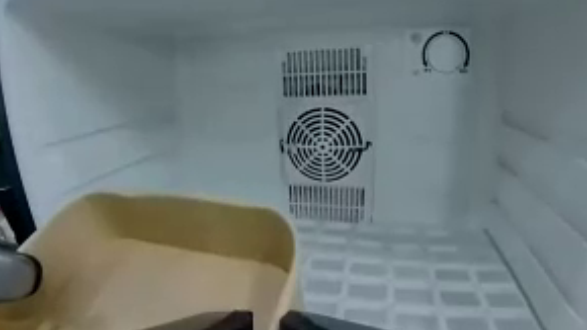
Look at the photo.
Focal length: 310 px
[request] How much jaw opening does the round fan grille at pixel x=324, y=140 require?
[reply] about 8.1 cm
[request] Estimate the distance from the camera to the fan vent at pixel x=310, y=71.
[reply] about 31.0 cm
